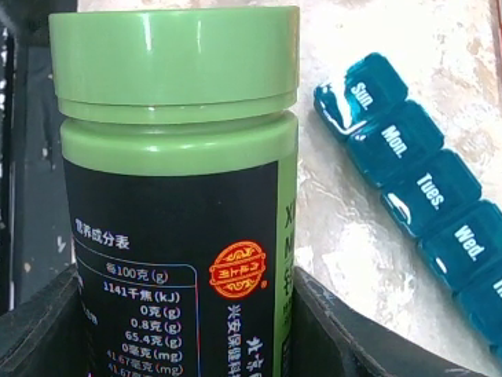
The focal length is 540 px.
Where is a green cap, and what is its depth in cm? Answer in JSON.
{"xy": [194, 65], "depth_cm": 8.8}
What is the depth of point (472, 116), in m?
0.274
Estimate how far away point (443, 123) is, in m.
0.275
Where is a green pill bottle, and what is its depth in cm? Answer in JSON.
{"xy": [179, 128], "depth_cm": 9.3}
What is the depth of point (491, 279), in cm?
24.1
